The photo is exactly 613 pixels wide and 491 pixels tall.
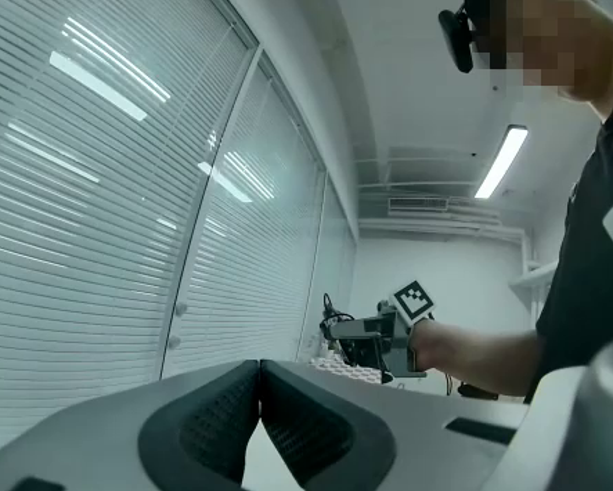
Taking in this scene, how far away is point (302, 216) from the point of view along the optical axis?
1476 mm

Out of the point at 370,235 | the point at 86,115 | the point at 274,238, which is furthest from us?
the point at 370,235

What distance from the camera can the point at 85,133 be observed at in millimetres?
275

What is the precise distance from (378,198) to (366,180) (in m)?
0.479

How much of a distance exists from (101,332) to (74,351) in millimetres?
82

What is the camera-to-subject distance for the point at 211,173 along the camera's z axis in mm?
660

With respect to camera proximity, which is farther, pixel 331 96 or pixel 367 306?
pixel 367 306

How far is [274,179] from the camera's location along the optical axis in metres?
1.102

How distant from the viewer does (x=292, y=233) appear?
133.9cm

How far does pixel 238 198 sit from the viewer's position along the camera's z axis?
0.820 meters

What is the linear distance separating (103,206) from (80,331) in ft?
0.976

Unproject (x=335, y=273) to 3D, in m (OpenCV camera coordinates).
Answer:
(0.357, 0.333, 2.557)

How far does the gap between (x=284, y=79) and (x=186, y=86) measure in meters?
0.788

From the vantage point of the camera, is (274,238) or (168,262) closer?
(168,262)

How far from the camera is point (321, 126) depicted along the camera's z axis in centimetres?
177.0

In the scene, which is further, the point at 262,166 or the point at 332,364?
the point at 332,364

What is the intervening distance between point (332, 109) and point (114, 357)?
8.851ft

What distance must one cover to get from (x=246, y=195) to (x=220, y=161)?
203 mm

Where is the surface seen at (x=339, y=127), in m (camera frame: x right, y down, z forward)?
(0.447, -1.444, 2.465)

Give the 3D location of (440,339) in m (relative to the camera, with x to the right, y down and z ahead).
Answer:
(0.215, 0.140, 0.293)

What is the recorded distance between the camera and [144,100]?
1.325 feet

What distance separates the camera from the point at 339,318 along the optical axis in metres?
0.358

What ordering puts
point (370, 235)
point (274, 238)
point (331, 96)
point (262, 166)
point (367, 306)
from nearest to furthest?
point (262, 166) < point (274, 238) < point (331, 96) < point (367, 306) < point (370, 235)
